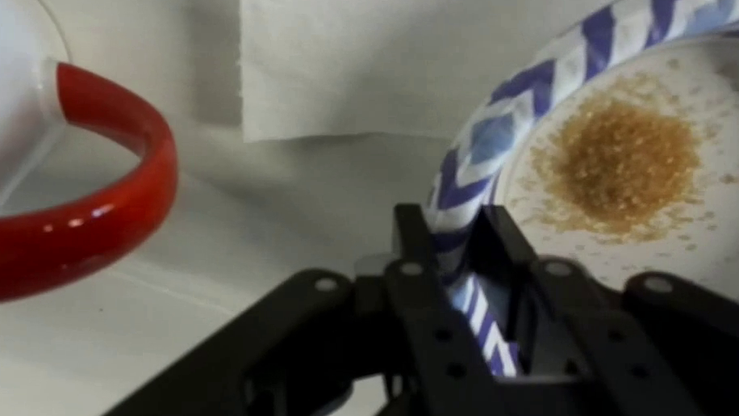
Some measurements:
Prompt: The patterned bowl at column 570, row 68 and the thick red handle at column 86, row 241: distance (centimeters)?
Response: 10.1 centimeters

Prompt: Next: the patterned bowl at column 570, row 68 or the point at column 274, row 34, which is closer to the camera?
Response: the patterned bowl at column 570, row 68

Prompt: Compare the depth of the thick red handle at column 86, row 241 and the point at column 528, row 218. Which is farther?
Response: the point at column 528, row 218

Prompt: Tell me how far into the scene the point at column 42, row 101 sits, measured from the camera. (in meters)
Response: 0.150 meters

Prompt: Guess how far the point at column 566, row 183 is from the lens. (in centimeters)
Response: 17.7 centimeters

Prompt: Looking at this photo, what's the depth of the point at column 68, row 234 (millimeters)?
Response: 104 millimeters

